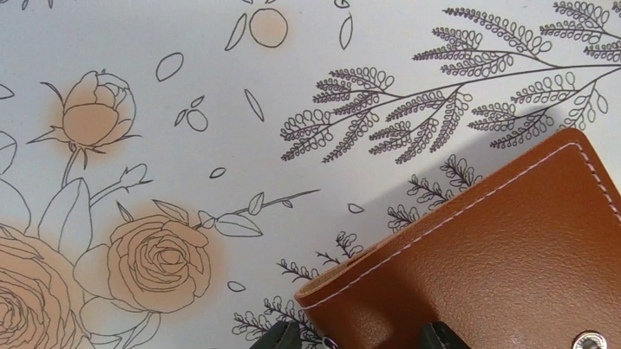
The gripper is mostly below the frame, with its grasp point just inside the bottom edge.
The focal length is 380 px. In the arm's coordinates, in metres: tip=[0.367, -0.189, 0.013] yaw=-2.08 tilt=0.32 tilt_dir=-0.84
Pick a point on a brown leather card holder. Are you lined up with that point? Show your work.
Brown leather card holder: at (523, 264)
Going straight down, the gripper lands at: (362, 342)
Gap right in the picture ~ 0.039 m
Gap up in the picture ~ 0.020 m
Picture right, in the arm's axes = (cos(yaw), sin(yaw)) = (cos(-2.08), sin(-2.08)) = (-0.487, -0.873)
Picture up, in the arm's axes = (-sin(yaw), cos(yaw)) = (0.873, -0.487)
Move = gap right * picture right + gap up * picture up = 0.039 * (-0.487, -0.873) + 0.020 * (0.873, -0.487) = (-0.002, -0.044) m
New position = tip + move = (0.367, -0.189) + (-0.002, -0.044) = (0.365, -0.233) m
Length of the move = sqrt((-0.002)**2 + (-0.044)**2) = 0.044 m
Lined up (within 0.02 m)? 0.044 >= 0.02, so no
